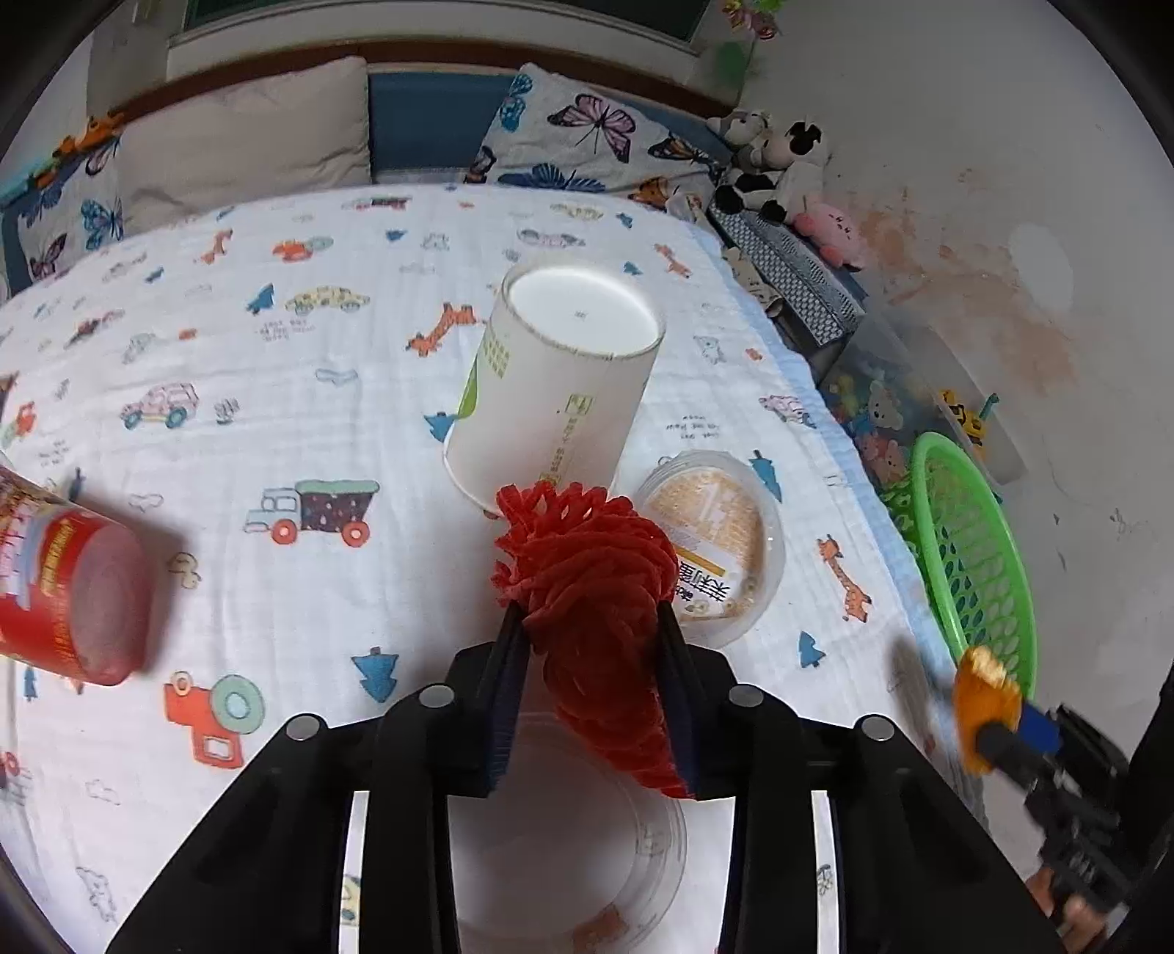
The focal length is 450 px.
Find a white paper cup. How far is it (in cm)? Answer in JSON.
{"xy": [564, 359], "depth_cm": 11.9}
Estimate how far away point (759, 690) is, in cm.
7.7
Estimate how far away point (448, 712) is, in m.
0.072
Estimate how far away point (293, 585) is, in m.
0.137
